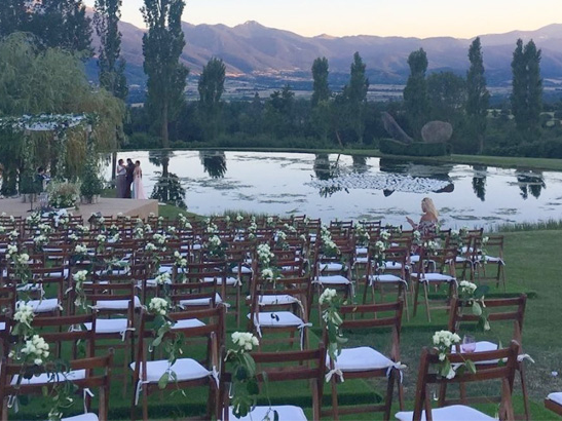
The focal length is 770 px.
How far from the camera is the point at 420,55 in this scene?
2735 inches

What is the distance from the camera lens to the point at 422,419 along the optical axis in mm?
4455

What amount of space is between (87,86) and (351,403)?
21.1 m

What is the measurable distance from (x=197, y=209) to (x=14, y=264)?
18.1m

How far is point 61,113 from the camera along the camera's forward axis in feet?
77.9

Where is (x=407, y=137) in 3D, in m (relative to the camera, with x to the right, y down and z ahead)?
(10.52, -6.12, 64.58)

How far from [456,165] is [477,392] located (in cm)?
4313

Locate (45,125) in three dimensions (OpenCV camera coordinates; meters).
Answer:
(-5.95, -2.14, 19.55)

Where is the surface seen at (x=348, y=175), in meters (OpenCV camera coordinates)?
(3.48, -1.82, 39.75)

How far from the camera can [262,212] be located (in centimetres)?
2464

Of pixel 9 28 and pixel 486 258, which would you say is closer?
pixel 486 258

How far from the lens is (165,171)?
4064cm

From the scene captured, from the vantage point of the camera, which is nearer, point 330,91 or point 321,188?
point 321,188

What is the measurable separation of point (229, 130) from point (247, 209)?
160ft

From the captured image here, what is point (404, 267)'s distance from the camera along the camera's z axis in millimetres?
8792

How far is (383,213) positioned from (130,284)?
64.3 ft

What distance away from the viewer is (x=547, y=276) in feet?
39.5

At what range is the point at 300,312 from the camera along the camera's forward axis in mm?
7337

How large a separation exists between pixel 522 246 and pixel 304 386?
10.5 m

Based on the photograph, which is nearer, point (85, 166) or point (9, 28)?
point (85, 166)

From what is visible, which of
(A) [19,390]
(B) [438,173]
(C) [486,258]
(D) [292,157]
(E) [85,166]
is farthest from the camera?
(D) [292,157]

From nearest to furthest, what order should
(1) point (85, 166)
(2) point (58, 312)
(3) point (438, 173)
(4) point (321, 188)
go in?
(2) point (58, 312)
(1) point (85, 166)
(4) point (321, 188)
(3) point (438, 173)

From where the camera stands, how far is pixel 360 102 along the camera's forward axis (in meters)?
68.9
